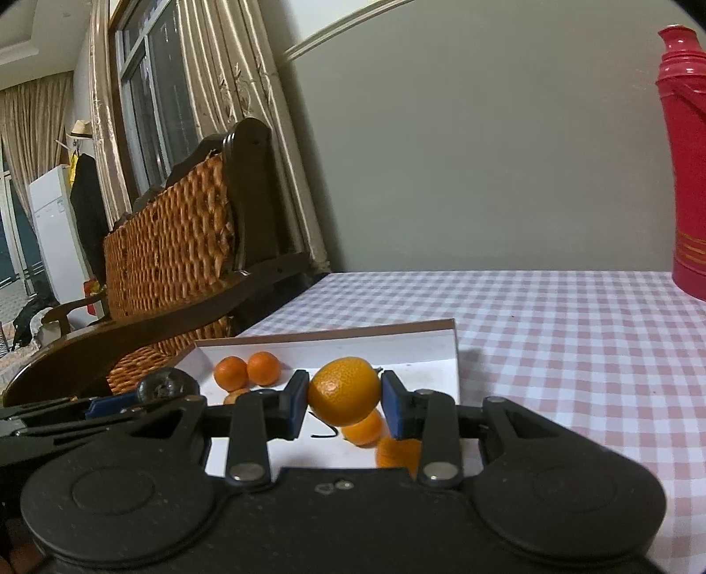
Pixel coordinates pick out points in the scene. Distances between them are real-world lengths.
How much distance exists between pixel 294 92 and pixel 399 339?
2.101ft

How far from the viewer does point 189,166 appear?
794 mm

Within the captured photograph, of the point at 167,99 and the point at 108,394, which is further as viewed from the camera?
the point at 167,99

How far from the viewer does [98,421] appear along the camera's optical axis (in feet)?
0.354

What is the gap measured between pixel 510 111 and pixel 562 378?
415 millimetres

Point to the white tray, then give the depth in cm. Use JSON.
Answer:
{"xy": [336, 342], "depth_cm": 33.0}

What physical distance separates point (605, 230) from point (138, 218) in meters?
1.375

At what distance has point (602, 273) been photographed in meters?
0.383

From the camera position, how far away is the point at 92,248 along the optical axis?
5.309ft

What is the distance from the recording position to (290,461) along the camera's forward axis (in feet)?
0.760

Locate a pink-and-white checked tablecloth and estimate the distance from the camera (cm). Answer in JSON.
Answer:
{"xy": [574, 336], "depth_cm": 28.1}

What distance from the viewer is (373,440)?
22.8cm

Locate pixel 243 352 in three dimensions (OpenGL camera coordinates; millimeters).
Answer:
(-121, -65, -378)

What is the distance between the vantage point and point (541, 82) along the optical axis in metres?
0.359

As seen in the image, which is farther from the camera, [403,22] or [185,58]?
[185,58]

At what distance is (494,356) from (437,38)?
523 mm

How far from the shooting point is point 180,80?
1.063 meters

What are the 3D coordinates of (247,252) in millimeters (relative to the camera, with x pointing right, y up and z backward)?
(-200, 92, -651)
